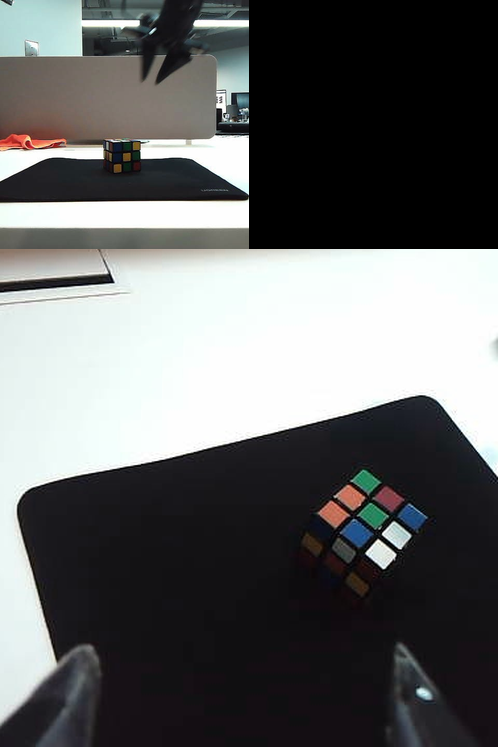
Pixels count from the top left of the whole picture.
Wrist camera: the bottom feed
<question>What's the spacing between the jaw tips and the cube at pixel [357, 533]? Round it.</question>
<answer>28 centimetres away.</answer>
